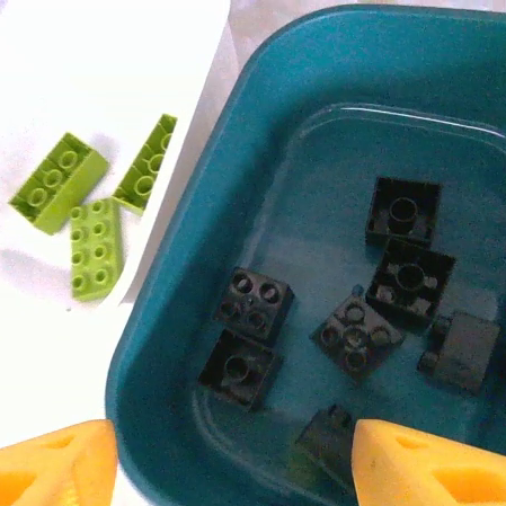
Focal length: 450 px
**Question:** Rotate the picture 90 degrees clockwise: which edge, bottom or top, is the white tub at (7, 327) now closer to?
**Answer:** Top.

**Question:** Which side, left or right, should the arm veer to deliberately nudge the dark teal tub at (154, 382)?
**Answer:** Left.

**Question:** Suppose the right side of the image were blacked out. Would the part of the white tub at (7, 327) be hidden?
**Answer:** No.

